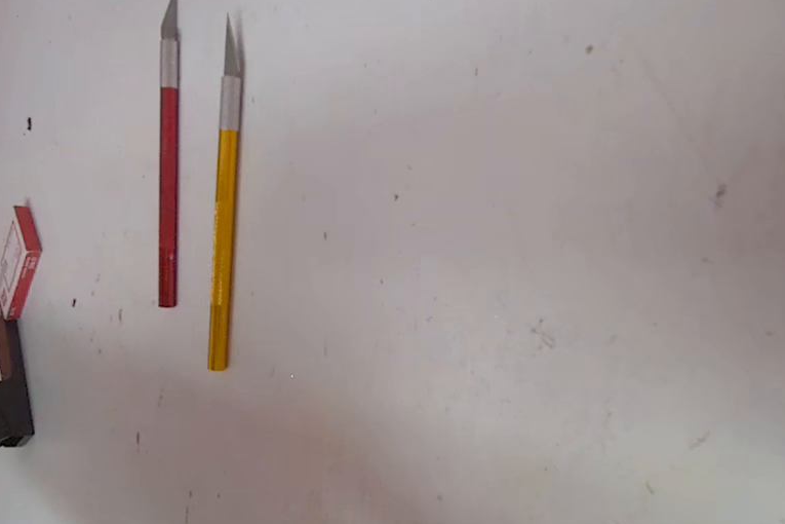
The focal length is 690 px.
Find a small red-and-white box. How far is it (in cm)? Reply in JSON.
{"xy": [22, 239], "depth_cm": 46.6}
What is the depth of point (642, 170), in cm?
16.4
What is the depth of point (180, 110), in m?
0.325
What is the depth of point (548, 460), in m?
0.185
